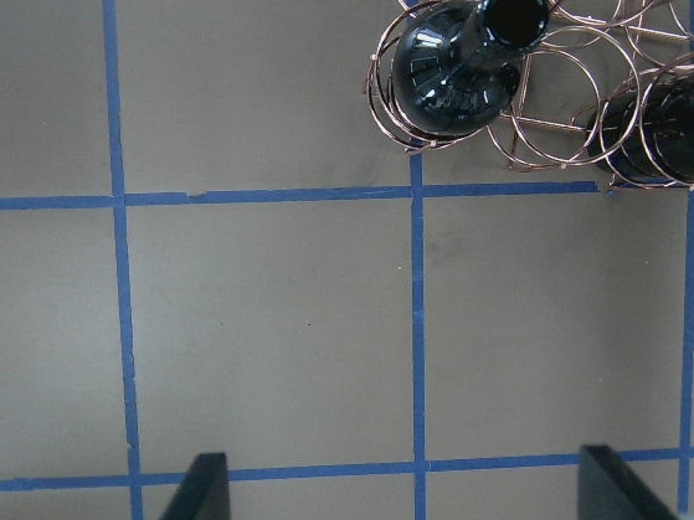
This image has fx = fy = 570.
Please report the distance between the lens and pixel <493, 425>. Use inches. About 19.7 inches
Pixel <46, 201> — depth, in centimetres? About 47.0 centimetres
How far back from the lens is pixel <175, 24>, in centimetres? About 45.6 centimetres
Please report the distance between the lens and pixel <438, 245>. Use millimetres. About 481 millimetres
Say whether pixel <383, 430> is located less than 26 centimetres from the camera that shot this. No
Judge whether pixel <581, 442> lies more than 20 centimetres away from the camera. Yes
